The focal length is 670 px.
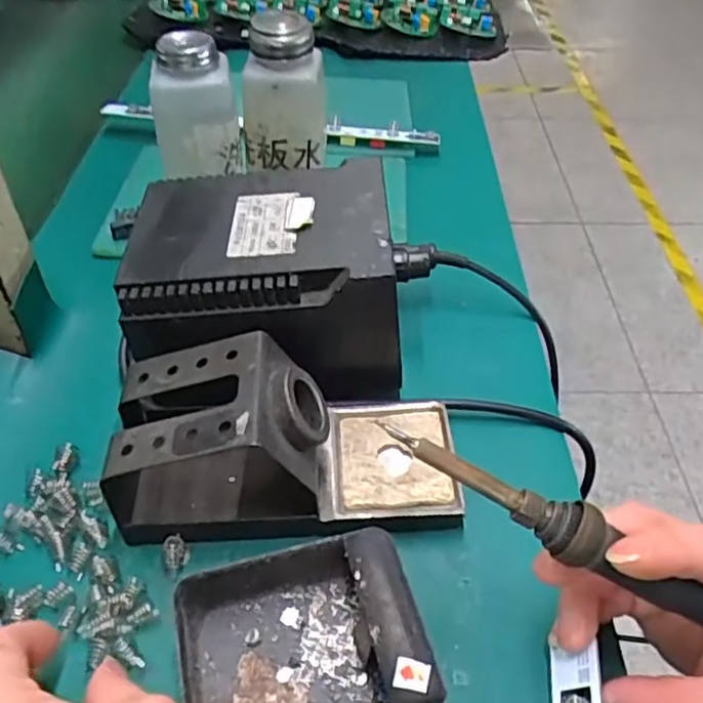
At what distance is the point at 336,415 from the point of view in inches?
14.05

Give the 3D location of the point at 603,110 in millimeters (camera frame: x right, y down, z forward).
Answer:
(825, -791, 2198)

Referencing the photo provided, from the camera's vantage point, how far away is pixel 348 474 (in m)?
0.33

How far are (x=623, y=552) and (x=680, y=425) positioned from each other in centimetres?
119.7

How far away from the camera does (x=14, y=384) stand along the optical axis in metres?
0.38

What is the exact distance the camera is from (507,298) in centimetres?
42.5

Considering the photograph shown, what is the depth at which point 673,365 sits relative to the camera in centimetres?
142.7

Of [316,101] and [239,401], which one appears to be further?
[316,101]

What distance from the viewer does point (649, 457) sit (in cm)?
125.0

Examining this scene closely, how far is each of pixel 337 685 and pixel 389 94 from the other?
566mm

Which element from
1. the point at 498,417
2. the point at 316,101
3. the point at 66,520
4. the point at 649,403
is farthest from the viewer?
the point at 649,403

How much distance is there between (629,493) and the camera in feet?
3.92

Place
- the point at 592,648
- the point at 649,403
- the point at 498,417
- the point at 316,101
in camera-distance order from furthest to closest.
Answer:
1. the point at 649,403
2. the point at 316,101
3. the point at 498,417
4. the point at 592,648

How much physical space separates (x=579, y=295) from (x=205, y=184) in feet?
4.42

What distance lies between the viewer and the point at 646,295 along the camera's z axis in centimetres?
155.6

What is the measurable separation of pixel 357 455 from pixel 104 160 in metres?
0.37

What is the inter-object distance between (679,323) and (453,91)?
1.06 meters

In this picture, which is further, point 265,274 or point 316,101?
point 316,101

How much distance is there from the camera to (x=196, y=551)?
12.46 inches

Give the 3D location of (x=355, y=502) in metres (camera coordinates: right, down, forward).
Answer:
(0.002, 0.072, 0.320)

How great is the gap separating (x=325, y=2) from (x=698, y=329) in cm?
113.1

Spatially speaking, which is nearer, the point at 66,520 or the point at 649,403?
the point at 66,520

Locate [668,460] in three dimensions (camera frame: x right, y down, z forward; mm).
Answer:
(588, 202, 1242)
